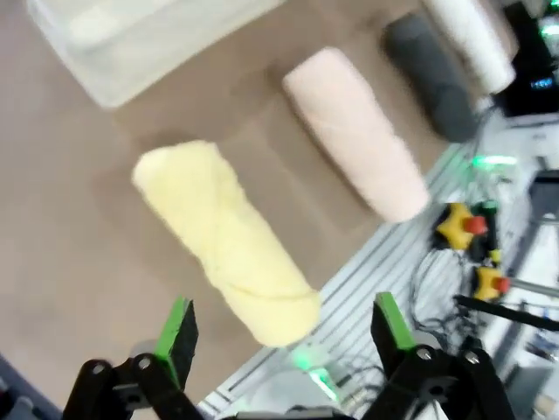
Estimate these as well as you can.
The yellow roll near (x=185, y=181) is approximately 6.9 centimetres in width.
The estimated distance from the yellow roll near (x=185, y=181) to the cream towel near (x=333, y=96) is 17.0 centimetres.
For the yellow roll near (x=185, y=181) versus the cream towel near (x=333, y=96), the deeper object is the cream towel.
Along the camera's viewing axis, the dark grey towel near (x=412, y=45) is 35.2 centimetres out.
